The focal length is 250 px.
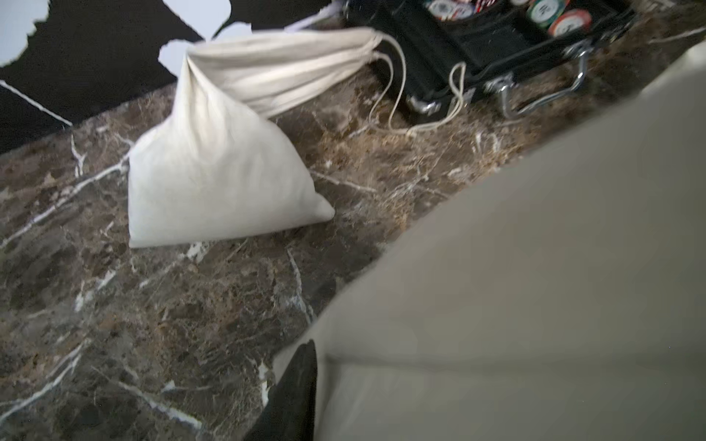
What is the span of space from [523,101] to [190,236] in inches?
14.92

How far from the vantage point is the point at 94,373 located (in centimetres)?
21.5

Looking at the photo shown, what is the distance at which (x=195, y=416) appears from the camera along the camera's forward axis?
19.8 cm

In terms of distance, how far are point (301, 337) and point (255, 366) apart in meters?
0.044

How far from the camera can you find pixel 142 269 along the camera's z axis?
248 mm

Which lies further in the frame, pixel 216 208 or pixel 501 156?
pixel 501 156

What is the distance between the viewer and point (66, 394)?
0.210 metres

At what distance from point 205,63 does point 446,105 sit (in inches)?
8.81

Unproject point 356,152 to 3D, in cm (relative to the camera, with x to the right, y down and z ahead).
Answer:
(1.1, -6.6, 28.2)

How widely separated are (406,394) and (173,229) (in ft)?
0.690

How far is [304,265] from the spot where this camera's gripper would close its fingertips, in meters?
0.148

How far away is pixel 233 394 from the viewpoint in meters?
0.202

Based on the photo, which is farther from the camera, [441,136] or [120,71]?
[120,71]

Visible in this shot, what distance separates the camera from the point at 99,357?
22.0 cm

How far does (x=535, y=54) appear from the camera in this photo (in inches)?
10.78

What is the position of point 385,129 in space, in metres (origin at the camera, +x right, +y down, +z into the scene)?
(0.045, -0.093, 0.292)

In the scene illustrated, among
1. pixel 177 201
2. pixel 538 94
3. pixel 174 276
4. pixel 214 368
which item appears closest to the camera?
pixel 177 201

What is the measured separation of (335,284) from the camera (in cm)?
22.9

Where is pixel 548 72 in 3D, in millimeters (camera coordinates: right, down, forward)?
(251, -165, 306)

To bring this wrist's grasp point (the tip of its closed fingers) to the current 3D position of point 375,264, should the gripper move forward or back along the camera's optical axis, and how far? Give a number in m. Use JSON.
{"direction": "forward", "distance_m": 0.138}

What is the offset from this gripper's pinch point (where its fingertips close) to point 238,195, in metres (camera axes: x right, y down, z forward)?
(-0.079, -0.063, 0.086)

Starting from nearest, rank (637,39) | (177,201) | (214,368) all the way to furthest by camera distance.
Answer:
(177,201), (214,368), (637,39)

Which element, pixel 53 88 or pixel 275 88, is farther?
pixel 53 88

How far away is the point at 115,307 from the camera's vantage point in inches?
9.27

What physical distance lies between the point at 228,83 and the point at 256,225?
0.347 feet

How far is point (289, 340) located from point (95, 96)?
422 millimetres

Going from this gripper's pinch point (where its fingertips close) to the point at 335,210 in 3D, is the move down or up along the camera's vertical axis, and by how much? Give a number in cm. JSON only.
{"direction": "up", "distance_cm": 5.4}
